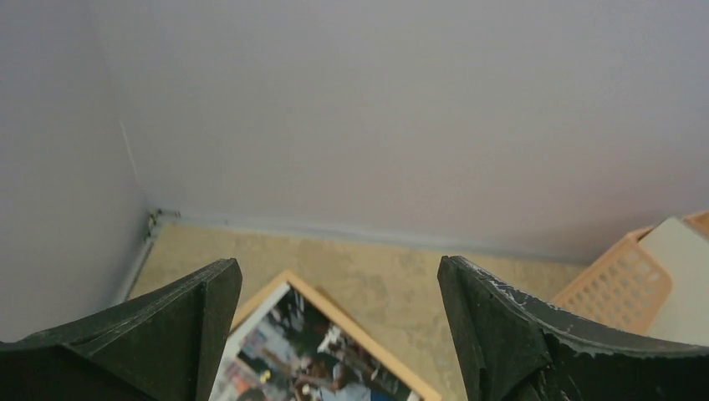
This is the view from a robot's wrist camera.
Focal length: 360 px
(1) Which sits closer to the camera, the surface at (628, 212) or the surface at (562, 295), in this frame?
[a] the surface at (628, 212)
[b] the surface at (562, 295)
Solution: b
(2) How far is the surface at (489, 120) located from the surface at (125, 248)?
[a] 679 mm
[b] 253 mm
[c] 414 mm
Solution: a
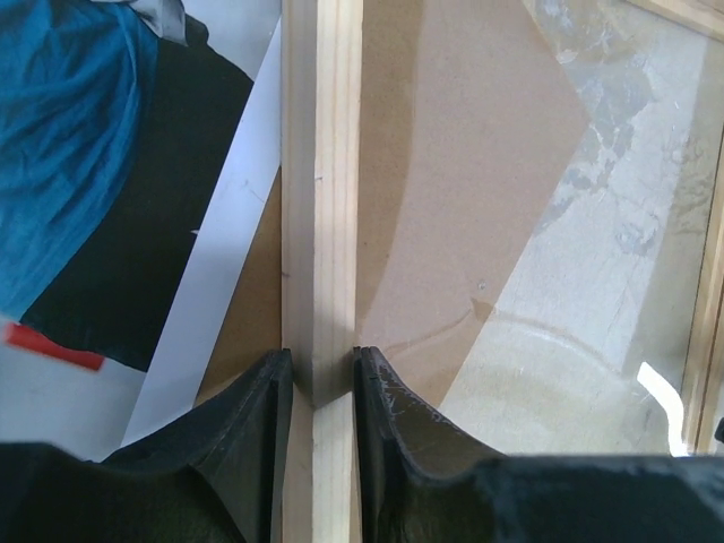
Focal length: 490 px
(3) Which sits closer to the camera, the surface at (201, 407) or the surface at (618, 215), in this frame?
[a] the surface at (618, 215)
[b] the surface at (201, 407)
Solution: b
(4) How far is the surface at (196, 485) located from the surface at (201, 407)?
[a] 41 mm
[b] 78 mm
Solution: a
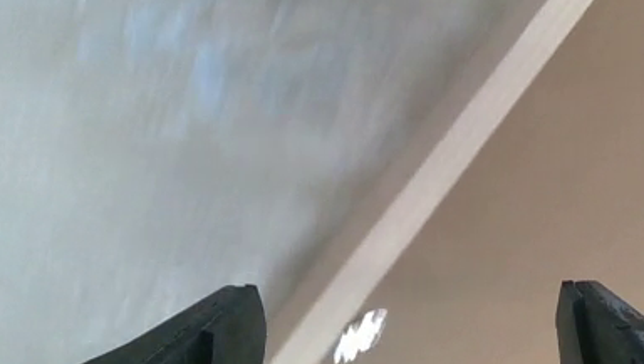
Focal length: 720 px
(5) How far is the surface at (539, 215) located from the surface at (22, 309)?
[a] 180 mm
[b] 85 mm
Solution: a
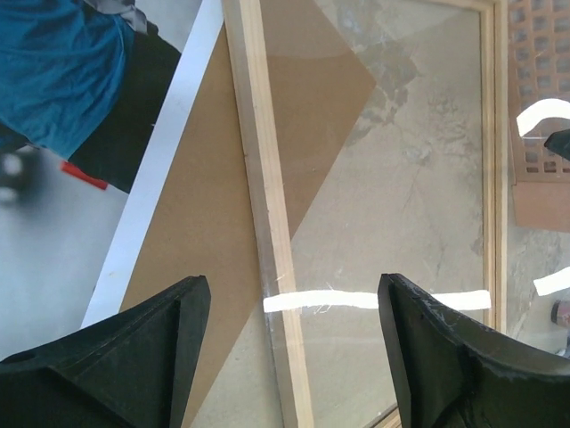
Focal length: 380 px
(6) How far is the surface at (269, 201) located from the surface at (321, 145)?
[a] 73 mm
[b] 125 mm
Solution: a
